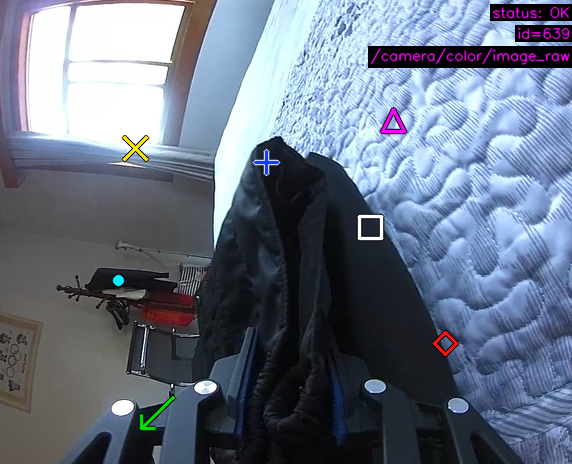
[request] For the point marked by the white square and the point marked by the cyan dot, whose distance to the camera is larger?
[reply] Farther: the point marked by the cyan dot
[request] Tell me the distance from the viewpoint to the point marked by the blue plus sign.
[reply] I'd estimate 13.8 centimeters.
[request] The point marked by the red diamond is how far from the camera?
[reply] About 11.3 centimeters.
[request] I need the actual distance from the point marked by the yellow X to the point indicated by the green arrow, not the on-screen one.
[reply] The distance is about 228.4 centimeters.
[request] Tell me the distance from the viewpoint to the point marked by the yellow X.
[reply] The depth is 189.7 centimeters.
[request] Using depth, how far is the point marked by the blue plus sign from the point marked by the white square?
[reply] Looks like 6.1 centimeters.
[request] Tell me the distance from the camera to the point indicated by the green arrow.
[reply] About 5.6 centimeters from the camera.
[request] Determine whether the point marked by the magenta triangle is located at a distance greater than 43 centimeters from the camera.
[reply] no
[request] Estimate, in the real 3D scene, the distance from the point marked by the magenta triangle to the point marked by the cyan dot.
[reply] I get 230.3 centimeters.
